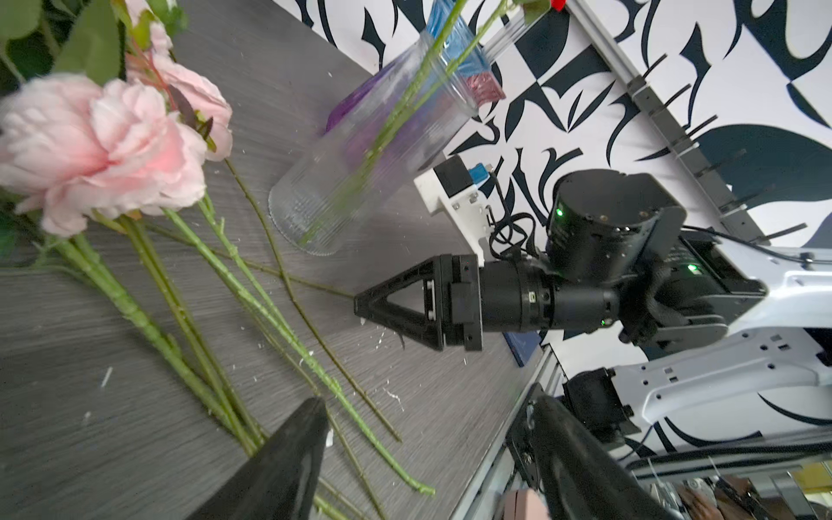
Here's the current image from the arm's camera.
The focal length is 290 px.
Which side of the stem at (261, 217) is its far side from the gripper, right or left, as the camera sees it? Left
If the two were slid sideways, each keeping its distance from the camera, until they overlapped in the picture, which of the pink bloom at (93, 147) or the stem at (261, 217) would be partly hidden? The stem
